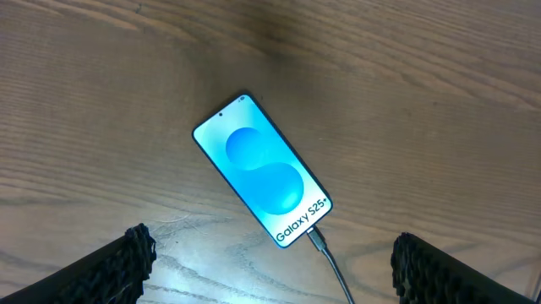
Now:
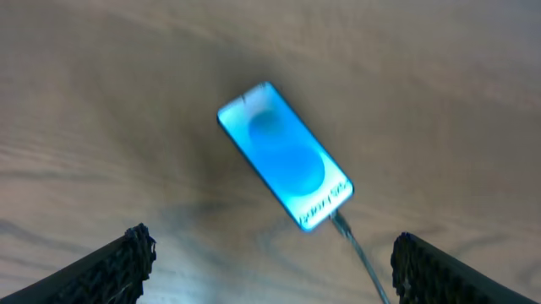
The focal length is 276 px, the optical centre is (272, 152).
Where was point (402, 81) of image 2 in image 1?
[394, 83]
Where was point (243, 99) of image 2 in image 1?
[219, 115]
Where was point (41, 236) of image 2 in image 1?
[29, 260]
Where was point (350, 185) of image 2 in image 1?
[329, 202]
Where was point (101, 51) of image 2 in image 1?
[65, 64]
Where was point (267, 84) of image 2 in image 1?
[246, 98]
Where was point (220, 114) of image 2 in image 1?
[195, 131]
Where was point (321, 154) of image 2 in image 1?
[300, 170]
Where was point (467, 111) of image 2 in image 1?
[461, 114]
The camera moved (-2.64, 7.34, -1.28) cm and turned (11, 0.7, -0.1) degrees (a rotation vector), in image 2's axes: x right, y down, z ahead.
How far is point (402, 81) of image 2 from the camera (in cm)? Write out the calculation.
Same point in image 1: (394, 83)
Lens distortion: small
Without the rotation = (394, 83) rotated by (-11, -0.7, 0.1) degrees = (387, 138)
Shift in y = 138 − 81 = 57 px
Pixels from centre = 138 − 152 = -14 px
Depth = (focal length × move down − pixels from centre × move ahead) / shift = (276 × 7.34 − (-14) × (-1.28)) / 57 = (2025.84 − 17.92) / 57 = 2007.92 / 57 = 35.2 cm
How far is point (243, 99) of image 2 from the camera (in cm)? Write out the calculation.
Same point in image 1: (219, 115)
Lens distortion: small
Without the rotation = (219, 115) rotated by (-11, -0.7, 0.1) degrees = (216, 168)
Shift in y = 168 − 99 = 69 px
Pixels from centre = 168 − 152 = 16 px
Depth = (focal length × move down − pixels from centre × move ahead) / shift = (276 × 7.34 − 16 × (-1.28)) / 69 = (2025.84 − (-20.48)) / 69 = 2046.32 / 69 = 29.7 cm
